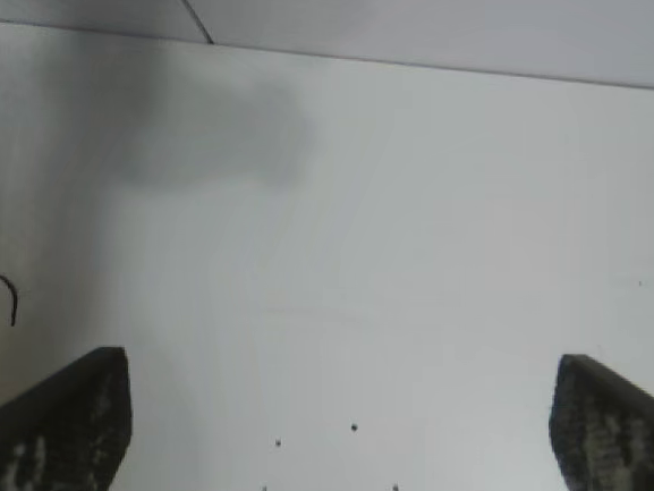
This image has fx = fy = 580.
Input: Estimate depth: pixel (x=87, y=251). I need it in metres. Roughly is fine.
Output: 0.40 metres
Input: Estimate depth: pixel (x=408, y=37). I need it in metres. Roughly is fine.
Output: 0.39 metres
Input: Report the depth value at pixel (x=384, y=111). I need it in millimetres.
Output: 400 millimetres
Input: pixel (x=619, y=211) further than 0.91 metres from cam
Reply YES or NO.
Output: NO
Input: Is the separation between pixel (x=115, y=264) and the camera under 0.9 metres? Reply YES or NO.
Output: YES
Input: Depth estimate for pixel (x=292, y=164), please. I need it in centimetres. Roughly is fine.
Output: 40 centimetres
